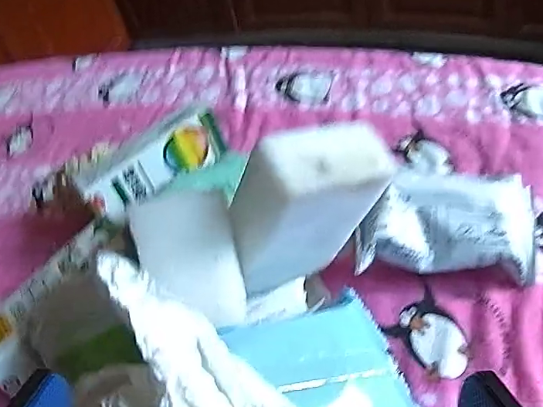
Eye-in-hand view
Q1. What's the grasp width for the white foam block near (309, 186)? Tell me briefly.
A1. Roughly 7.2 centimetres.

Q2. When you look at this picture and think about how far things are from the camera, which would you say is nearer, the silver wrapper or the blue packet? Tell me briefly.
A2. It's the blue packet.

